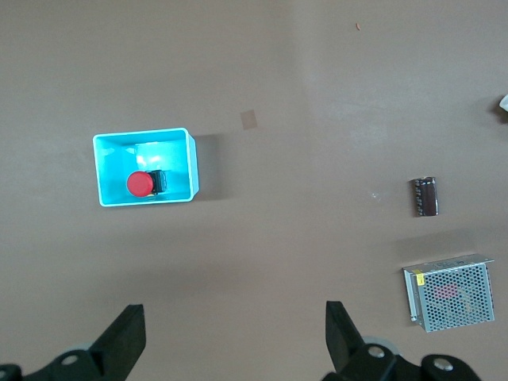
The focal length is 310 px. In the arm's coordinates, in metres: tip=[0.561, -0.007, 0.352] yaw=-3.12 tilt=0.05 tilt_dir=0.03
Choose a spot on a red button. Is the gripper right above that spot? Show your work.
Red button: at (140, 182)
Spot straight below the gripper: (262, 211)
Error right in the picture ≈ -0.175 m
Error up in the picture ≈ 0.056 m
Picture right, in the arm's axes = (cos(yaw), sin(yaw)) = (cos(-3.12), sin(-3.12)) = (-1.000, -0.022)
Picture up, in the arm's axes = (-sin(yaw), cos(yaw)) = (0.022, -1.000)
Move = error right × picture right + error up × picture up = -0.175 × (-1.000, -0.022) + 0.056 × (0.022, -1.000) = (0.176, -0.052) m
Goal = tip + move = (0.561, -0.007) + (0.176, -0.052) = (0.737, -0.059) m
Distance to move = √(0.176² + (-0.052)²) = 0.184 m
Lined up (within 0.02 m)? 0.184 ≥ 0.02, so no
